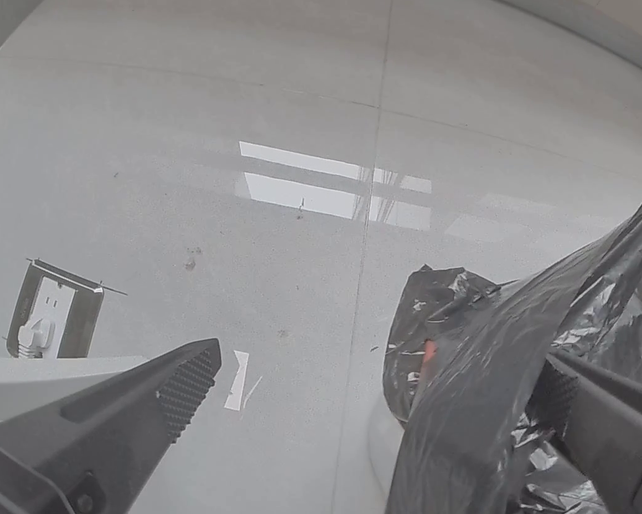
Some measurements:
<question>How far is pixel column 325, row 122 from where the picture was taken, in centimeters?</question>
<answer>40.9 centimeters.</answer>
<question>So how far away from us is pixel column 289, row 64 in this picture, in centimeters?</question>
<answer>43.1 centimeters.</answer>
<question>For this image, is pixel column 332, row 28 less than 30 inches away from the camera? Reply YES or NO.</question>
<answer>YES.</answer>
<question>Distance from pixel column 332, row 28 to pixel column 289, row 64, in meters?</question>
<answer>0.123 meters.</answer>
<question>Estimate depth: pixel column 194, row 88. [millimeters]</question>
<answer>409 millimeters.</answer>
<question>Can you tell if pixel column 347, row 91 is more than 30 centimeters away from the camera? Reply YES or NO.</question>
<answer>YES.</answer>
